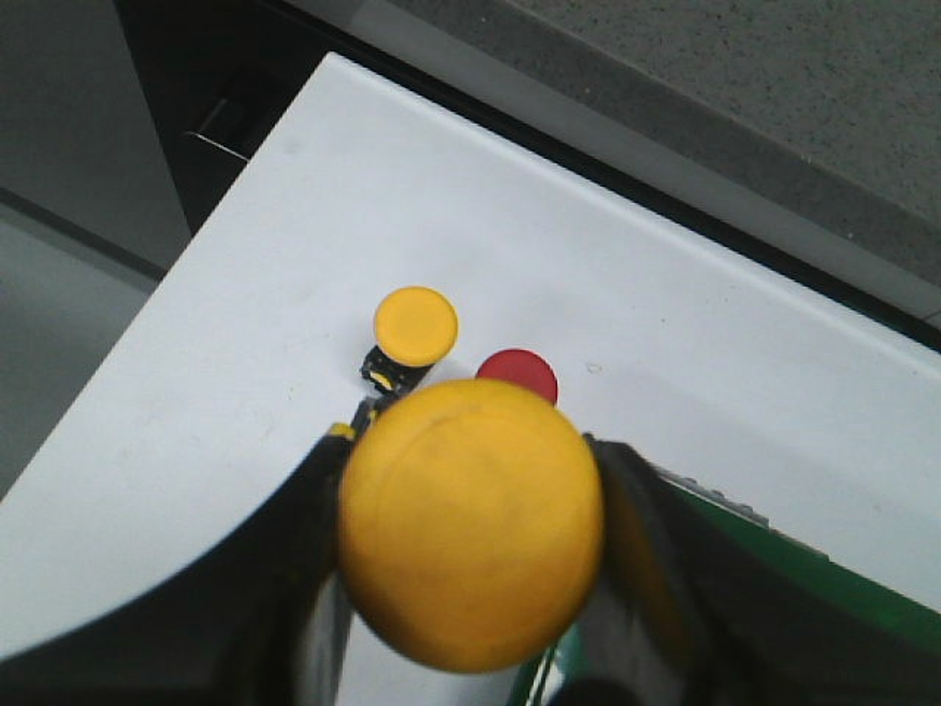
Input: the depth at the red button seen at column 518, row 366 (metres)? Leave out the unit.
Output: 0.324
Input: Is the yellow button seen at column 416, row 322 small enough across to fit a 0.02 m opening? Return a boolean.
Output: false
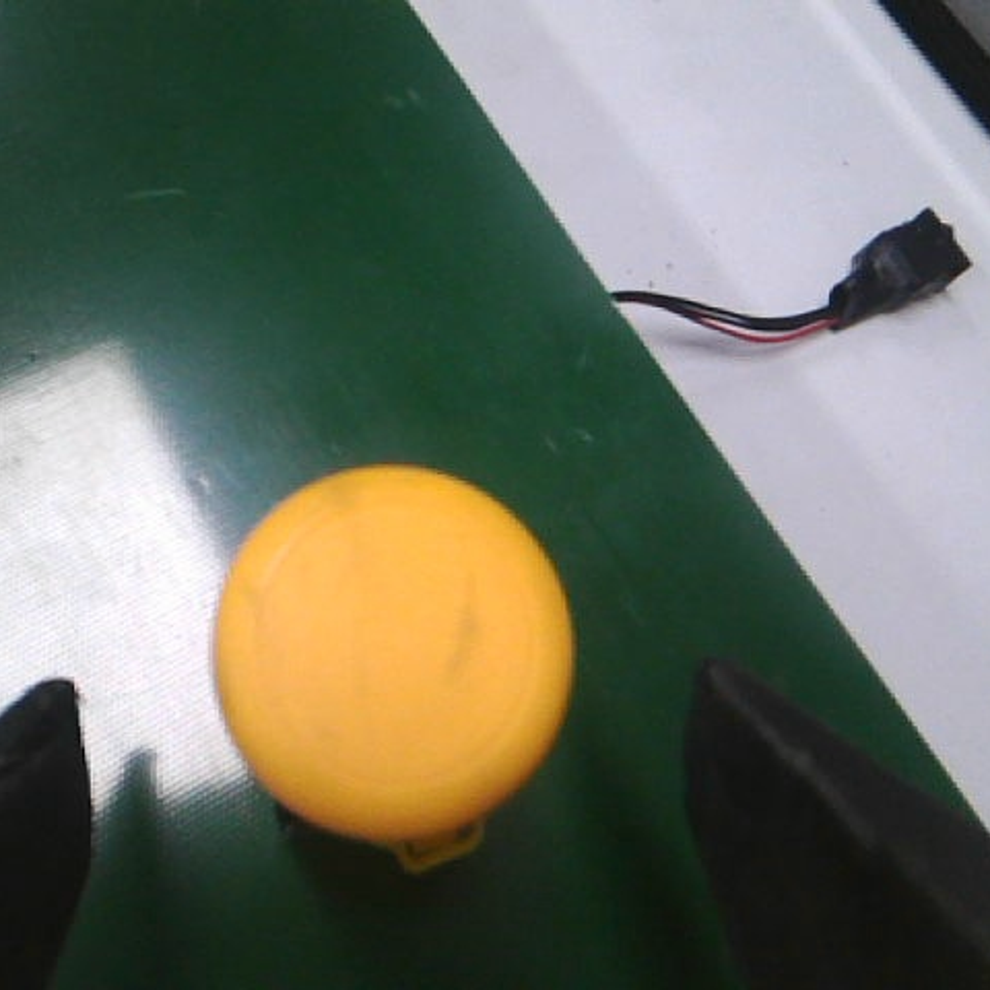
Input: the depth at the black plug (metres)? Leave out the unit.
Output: 0.281
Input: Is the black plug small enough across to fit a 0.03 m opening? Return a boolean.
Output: true
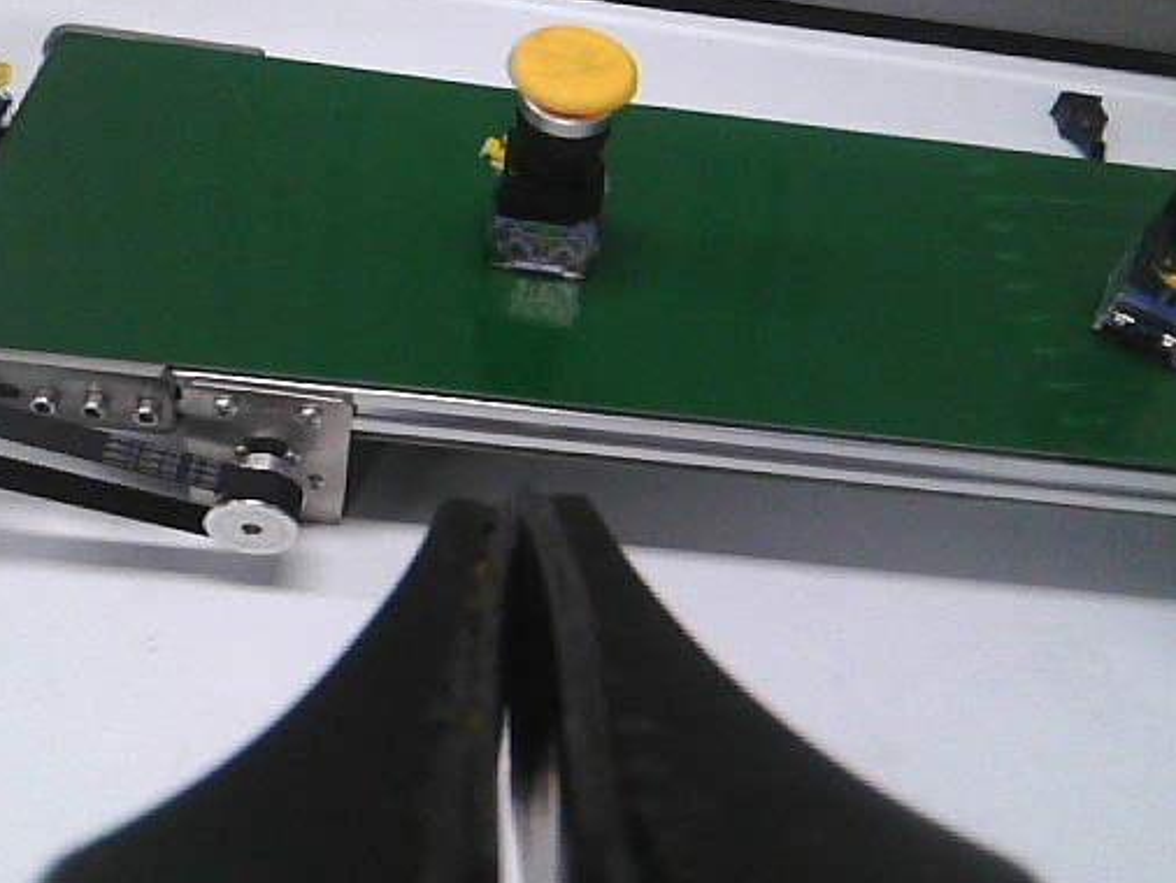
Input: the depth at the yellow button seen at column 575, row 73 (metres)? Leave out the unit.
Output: 0.322
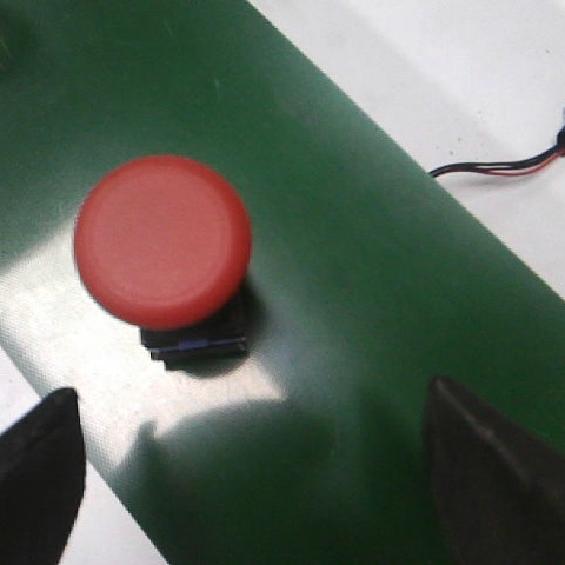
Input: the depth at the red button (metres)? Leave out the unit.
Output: 0.121
